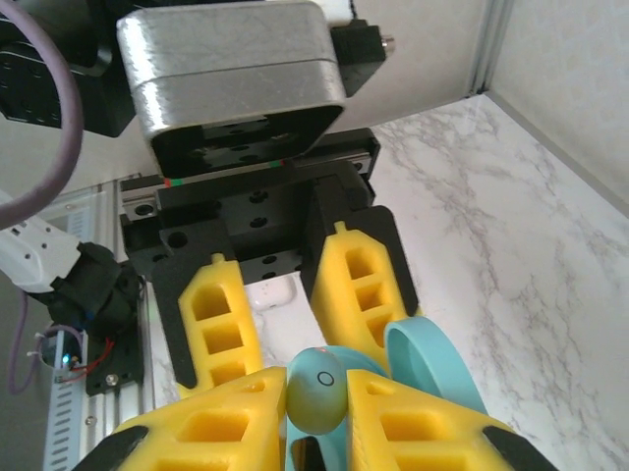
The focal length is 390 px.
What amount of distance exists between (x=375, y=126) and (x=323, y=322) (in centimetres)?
66.3

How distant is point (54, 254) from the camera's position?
1.308ft

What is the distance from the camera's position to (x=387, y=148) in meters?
0.71

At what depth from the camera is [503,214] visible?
0.59 metres

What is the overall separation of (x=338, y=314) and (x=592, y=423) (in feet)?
1.43

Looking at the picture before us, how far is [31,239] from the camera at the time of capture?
37.8cm

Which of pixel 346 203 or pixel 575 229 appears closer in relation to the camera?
pixel 346 203

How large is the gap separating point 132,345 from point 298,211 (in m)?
0.46

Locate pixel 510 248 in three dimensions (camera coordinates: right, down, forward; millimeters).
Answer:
(281, 15, 554)

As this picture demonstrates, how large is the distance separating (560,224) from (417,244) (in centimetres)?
21.5

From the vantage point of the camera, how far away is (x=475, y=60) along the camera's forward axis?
79.8 centimetres

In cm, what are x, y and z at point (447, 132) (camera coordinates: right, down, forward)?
(24.9, -19.8, 72.4)

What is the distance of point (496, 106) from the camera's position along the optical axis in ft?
2.49

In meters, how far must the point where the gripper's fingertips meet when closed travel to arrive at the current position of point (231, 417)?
0.03

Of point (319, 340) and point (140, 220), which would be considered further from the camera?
point (319, 340)

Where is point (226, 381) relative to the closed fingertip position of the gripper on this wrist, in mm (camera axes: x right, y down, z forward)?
(-27, 7, 23)

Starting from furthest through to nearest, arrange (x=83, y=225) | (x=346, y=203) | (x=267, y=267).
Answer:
(x=83, y=225) > (x=267, y=267) > (x=346, y=203)

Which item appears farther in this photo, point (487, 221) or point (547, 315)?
point (487, 221)

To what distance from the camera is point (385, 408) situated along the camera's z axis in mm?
70

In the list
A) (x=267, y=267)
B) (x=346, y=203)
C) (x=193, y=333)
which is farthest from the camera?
(x=267, y=267)

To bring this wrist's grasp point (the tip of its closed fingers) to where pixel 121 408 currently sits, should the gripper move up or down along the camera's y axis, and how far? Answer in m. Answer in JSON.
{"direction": "down", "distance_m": 0.174}

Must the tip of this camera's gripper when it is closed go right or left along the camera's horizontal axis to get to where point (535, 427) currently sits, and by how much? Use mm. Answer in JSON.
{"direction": "right", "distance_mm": 237}

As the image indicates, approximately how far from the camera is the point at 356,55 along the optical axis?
0.09 metres

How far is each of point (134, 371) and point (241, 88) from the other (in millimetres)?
512

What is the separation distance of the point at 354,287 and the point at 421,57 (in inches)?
29.69

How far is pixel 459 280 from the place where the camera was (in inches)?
20.97

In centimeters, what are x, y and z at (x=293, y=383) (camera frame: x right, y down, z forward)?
(-0.5, 3.4, 9.1)
